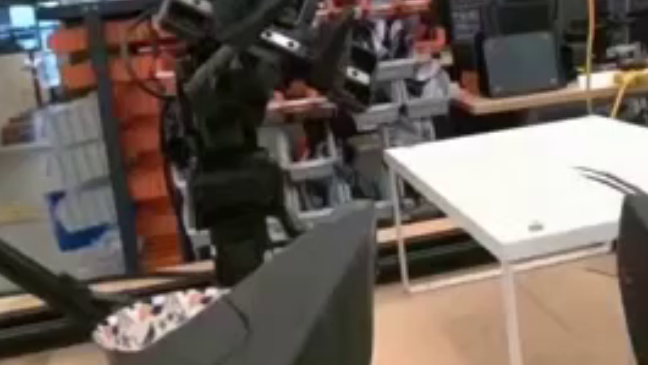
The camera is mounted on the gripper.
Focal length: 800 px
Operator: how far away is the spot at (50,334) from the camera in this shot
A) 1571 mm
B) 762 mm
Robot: B) 762 mm
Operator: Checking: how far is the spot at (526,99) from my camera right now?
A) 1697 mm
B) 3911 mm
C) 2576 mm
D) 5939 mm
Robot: C) 2576 mm
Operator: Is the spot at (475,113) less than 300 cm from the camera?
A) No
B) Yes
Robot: B) Yes
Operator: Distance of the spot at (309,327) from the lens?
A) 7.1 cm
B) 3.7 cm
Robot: A) 7.1 cm
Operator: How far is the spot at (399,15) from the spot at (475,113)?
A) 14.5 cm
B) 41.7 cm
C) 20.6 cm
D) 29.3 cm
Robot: B) 41.7 cm
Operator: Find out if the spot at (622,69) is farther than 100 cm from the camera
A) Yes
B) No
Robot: A) Yes
